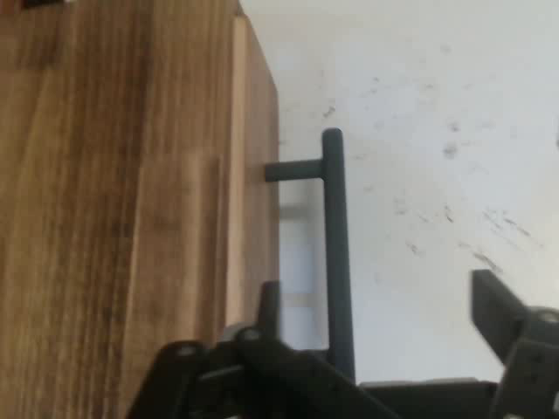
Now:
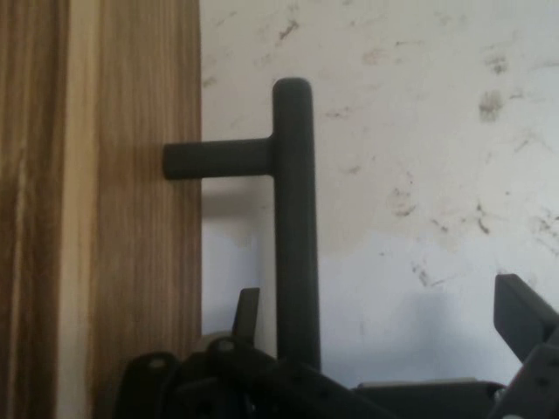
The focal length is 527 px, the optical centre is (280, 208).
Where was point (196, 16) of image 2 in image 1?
[275, 105]
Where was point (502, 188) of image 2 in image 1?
[460, 196]
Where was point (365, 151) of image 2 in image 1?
[376, 178]
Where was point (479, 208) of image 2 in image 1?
[446, 207]
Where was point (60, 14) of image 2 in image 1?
[231, 96]
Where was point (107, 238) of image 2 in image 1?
[247, 194]
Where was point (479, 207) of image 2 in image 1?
[447, 207]
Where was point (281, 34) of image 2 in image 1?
[325, 114]
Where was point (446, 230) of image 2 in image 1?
[428, 221]
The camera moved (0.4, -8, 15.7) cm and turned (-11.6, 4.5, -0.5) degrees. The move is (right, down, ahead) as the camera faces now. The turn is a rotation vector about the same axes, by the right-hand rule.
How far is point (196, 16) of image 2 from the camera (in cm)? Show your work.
Match in image 1: (275, 105)
Lens distortion: small
Without the rotation = (275, 105) rotated by (11.6, -4.5, 0.5) degrees = (233, -13)
Parallax in x = 233 - 196 = 37 px
Pixels from centre = 233 - 280 = -47 px
Depth = (focal length * move right - pixels from centre * move ahead) / parallax = (527 * 0.4 - (-47) * 15.7) / 37 = (210.8 - (-737.9)) / 37 = 948.7 / 37 = 25.6 cm
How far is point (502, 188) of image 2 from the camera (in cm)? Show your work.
Match in image 1: (460, 196)
Lens distortion: small
Without the rotation = (460, 196) rotated by (11.6, -4.5, 0.5) degrees = (419, 90)
Parallax in y = 90 - 188 = -98 px
Pixels from centre = 90 - 208 = -118 px
Depth = (focal length * move down - pixels from centre * move ahead) / parallax = (527 * (-8) - (-118) * 15.7) / (-98) = (-4216 - (-1852.6)) / (-98) = -2363.4 / (-98) = 24.1 cm
